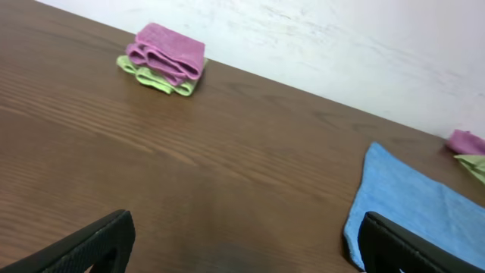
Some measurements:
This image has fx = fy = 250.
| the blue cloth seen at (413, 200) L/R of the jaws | right |
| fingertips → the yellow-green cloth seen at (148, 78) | 37.7 centimetres |
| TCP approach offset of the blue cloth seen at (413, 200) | 24.7 centimetres |
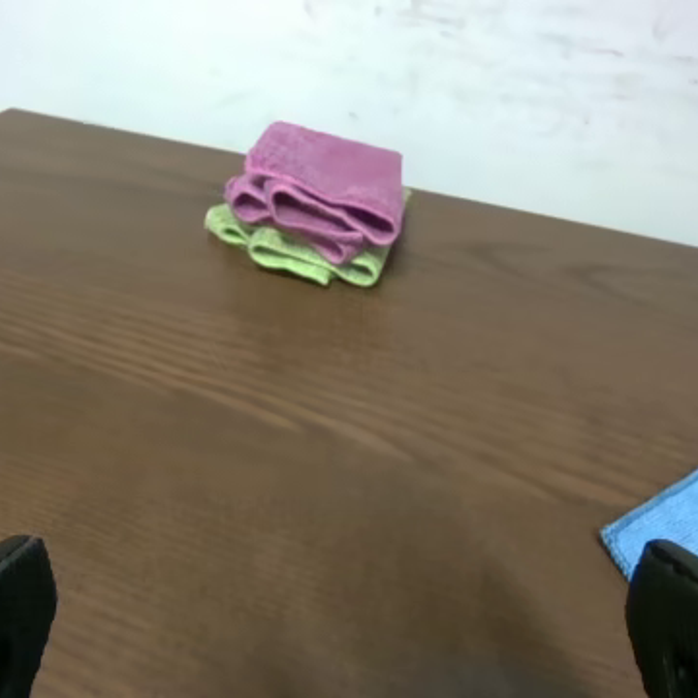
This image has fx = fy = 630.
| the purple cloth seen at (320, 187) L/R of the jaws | left |
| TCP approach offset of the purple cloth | 36.0 centimetres |
